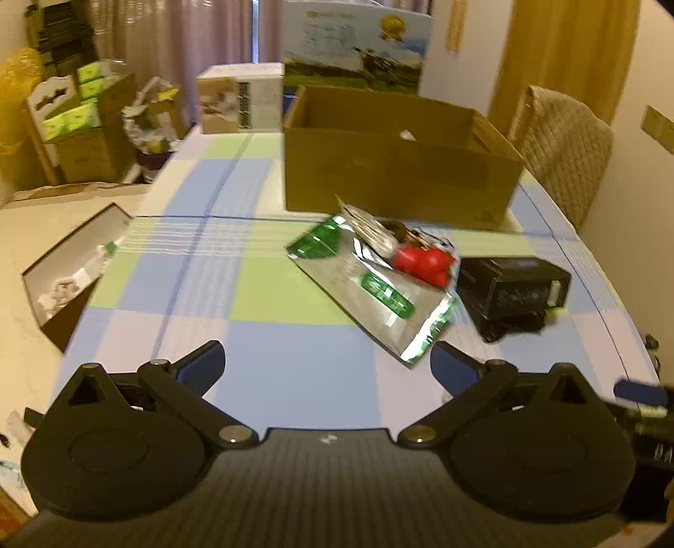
> From point <440, 28>, how far is point <325, 36> (cm)? Number only.
91.0
> From point <271, 119>, how far is point <143, 272> (cm)? Number only.
41.4
> From point <544, 200>, how far is point <386, 321> (cm)? Number only.
49.9
